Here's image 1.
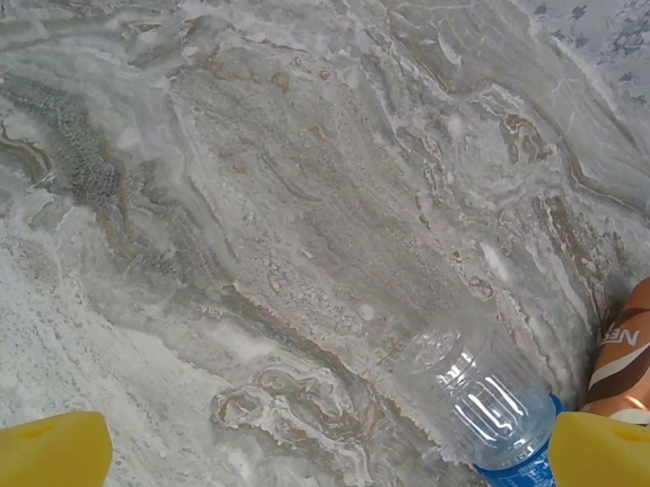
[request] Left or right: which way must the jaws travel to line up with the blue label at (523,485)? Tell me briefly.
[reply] Hmm, right.
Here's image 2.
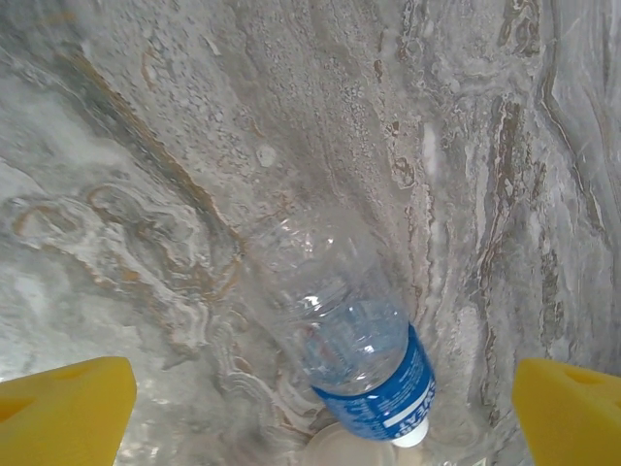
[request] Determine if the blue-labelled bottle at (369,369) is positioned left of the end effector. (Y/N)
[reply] N
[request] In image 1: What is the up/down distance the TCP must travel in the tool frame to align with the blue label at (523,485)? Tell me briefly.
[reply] Move 13.6 centimeters down.
